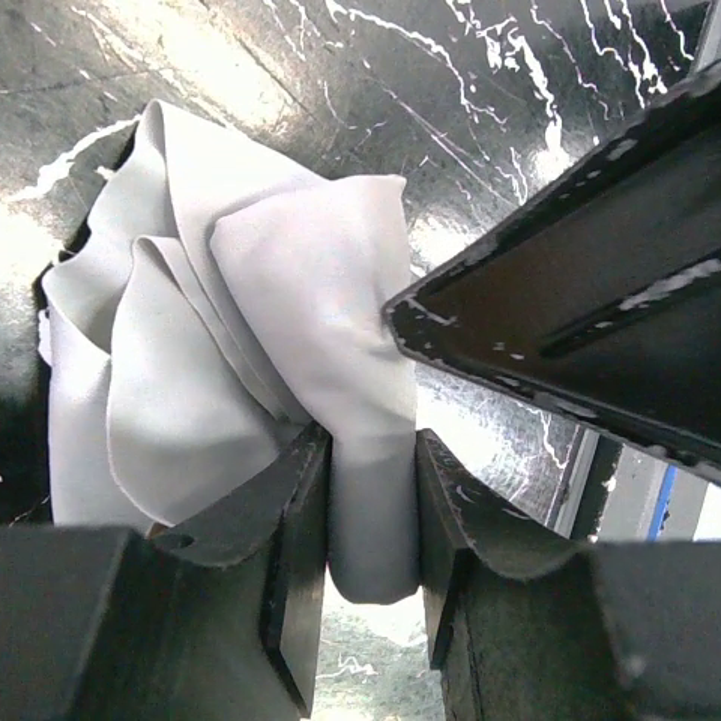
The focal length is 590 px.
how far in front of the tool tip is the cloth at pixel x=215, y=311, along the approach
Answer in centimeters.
About 1.0 cm along the axis.
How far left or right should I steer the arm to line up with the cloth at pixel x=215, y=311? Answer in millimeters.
My estimate is 35 mm left.
